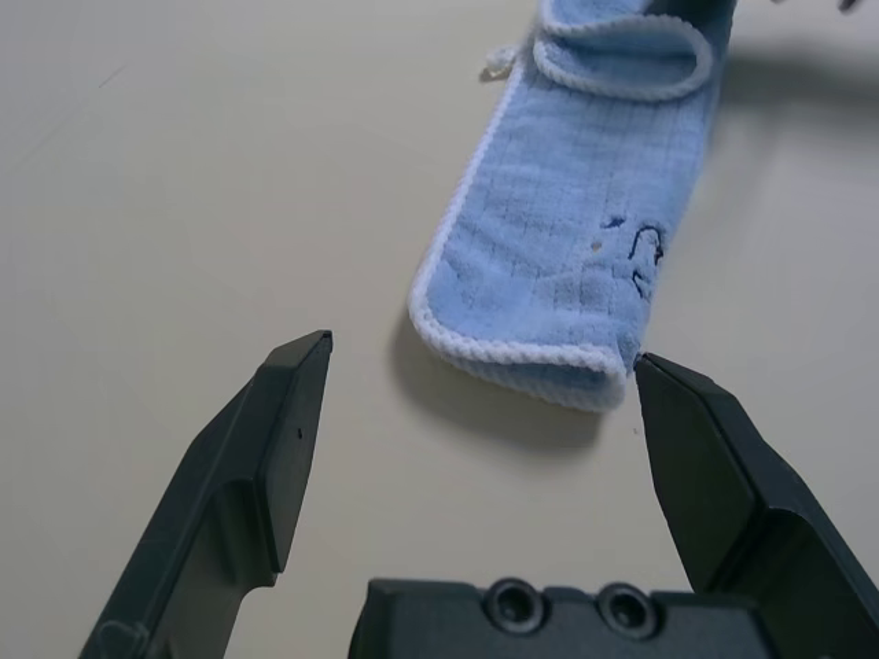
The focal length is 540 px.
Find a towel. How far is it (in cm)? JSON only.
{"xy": [536, 284], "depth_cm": 24.3}
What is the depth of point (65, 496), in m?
0.23
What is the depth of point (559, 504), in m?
0.21
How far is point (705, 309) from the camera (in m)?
0.24
